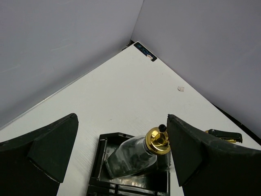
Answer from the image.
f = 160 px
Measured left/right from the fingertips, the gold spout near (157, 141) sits 4.2 cm right.
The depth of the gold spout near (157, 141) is 19.6 cm.
